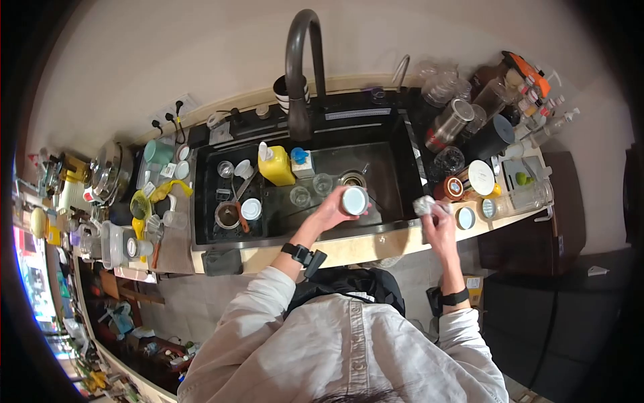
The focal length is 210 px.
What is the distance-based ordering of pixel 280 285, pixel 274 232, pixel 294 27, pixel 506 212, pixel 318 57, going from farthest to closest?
1. pixel 274 232
2. pixel 506 212
3. pixel 318 57
4. pixel 280 285
5. pixel 294 27

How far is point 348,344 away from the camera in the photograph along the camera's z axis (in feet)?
0.852

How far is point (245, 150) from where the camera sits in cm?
66.2

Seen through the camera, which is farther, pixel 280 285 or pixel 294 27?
pixel 280 285

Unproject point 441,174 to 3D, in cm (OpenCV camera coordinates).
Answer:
(34.4, -6.5, 54.8)

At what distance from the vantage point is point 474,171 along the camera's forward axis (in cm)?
47.9

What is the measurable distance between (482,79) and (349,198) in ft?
2.036

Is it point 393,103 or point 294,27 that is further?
point 393,103

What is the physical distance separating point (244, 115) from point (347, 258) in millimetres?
516

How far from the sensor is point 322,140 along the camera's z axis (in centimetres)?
76.9

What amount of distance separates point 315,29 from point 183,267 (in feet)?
2.402

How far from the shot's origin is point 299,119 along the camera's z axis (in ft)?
1.085

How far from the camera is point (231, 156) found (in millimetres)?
673

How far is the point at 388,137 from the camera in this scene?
2.309ft

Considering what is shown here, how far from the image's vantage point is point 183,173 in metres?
0.564

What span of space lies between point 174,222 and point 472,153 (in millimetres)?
911

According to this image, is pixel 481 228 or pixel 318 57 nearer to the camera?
pixel 318 57

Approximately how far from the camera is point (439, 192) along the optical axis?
1.819 feet

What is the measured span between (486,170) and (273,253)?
2.150 ft

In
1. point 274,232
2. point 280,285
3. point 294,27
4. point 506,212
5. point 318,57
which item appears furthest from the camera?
point 274,232

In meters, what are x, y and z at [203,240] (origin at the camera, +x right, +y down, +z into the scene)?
(-0.396, 0.144, 0.572)

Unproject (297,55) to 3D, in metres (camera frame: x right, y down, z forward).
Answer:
(-0.040, -0.197, 0.238)

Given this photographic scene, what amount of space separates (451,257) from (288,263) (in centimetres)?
33.9
